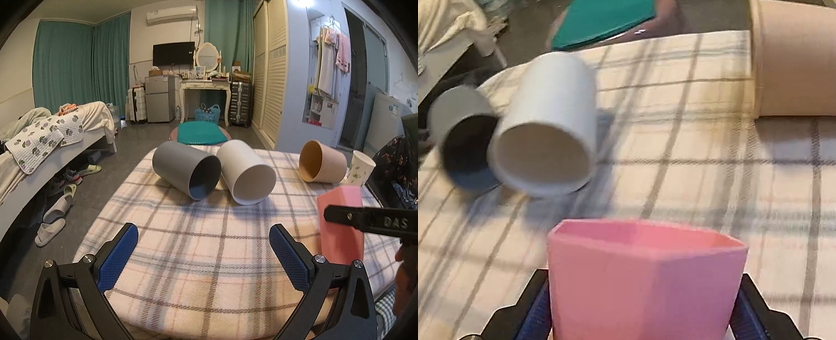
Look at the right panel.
From the camera's viewpoint, the closer of pixel x=632, y=294 and pixel x=441, y=323 is pixel x=632, y=294.
Relative to the camera, pixel x=523, y=39 sits at a depth of 200.0 cm.
The photo places pixel x=640, y=142 at a depth of 25.9 cm.
From the camera's viewpoint, the farther of pixel x=802, y=329 and pixel x=419, y=133 is pixel x=419, y=133.
